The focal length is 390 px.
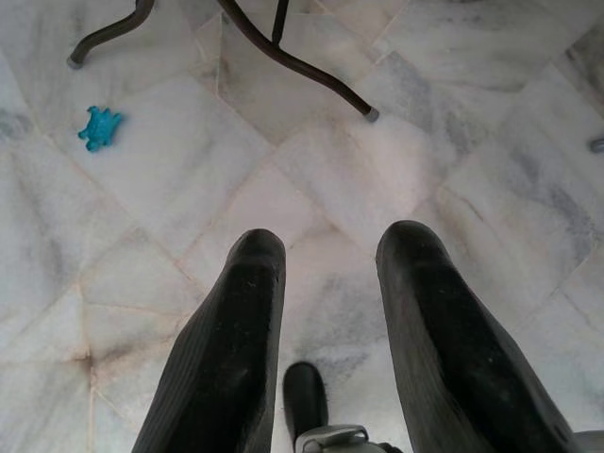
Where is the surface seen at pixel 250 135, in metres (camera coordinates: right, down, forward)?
(-0.111, -0.183, 0.743)

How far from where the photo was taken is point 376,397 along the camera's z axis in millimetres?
641

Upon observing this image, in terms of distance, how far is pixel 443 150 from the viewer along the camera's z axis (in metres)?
0.75

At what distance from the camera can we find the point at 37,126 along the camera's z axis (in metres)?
0.74

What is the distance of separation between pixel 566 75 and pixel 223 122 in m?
0.76

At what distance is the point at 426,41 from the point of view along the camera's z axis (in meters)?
0.83

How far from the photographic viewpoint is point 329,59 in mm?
796

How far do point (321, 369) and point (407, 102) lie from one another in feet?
1.79

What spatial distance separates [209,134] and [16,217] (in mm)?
387

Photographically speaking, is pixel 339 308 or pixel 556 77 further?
pixel 556 77

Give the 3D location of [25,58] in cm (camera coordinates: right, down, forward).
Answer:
(-58.8, -35.7, 78.3)

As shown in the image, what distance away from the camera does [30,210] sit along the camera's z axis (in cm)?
70.2

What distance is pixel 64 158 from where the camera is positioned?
2.382 ft

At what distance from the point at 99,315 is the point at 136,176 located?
0.26 metres

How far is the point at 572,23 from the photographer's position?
0.87m

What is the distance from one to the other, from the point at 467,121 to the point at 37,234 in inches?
33.82

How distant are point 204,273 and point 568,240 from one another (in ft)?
2.22

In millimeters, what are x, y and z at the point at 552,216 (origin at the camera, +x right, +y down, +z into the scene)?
(466, -24, 721)

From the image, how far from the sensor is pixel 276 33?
0.64 meters

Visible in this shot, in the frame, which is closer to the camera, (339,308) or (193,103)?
(339,308)
